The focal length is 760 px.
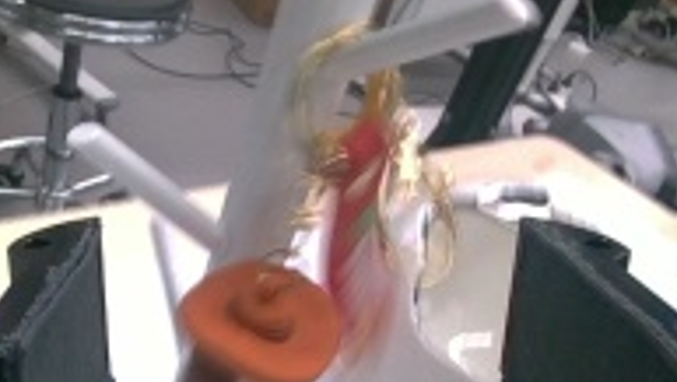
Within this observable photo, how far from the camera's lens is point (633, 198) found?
713 millimetres

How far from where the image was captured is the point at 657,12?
4213mm

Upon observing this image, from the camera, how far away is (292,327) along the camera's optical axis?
16.1 centimetres

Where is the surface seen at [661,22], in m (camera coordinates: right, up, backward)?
(1.597, 0.828, -4.160)

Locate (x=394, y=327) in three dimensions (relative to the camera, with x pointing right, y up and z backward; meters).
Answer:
(0.019, -0.049, -0.269)

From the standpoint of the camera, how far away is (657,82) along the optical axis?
144.85 inches

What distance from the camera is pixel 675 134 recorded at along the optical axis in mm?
3114

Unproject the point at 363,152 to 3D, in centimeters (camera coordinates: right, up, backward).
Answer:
(0.5, 0.8, -17.8)

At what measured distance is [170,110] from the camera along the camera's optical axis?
6.409 feet

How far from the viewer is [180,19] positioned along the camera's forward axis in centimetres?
108.4

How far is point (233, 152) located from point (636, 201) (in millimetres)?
1297

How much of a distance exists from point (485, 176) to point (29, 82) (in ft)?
4.885

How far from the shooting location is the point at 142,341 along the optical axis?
0.341 meters

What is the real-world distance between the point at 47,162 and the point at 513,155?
0.829m

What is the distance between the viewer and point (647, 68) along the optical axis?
12.649 feet

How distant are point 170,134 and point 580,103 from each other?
1.807m
